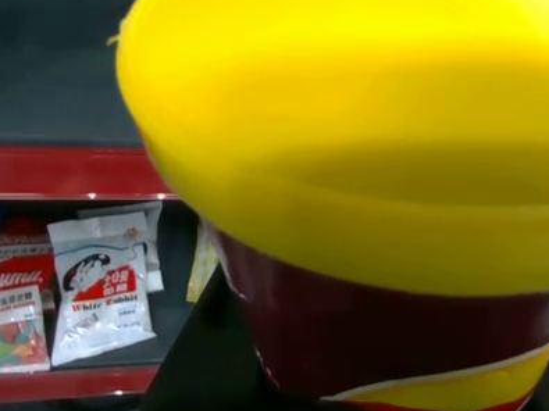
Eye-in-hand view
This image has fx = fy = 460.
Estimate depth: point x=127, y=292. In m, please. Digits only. 0.736
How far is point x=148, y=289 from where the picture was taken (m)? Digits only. 0.759
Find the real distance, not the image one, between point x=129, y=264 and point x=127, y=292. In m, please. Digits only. 0.045
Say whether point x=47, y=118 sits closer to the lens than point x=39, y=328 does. yes
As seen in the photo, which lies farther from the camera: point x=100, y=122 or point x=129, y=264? point x=129, y=264
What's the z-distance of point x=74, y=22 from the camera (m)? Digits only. 0.499
